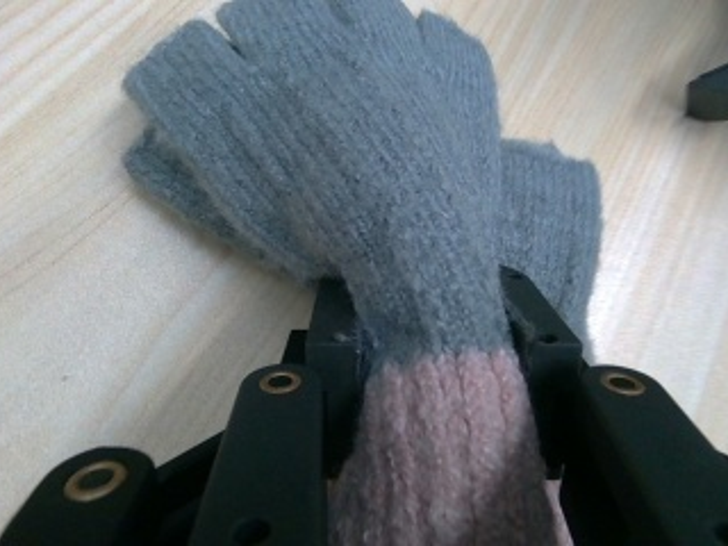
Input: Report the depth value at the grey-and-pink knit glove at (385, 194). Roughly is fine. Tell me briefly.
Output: 8 cm.
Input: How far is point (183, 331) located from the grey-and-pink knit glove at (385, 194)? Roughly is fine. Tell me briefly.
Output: Close to 6 cm.
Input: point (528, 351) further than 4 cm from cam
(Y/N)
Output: Y
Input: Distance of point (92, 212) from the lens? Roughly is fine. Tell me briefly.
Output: 12 cm or so.
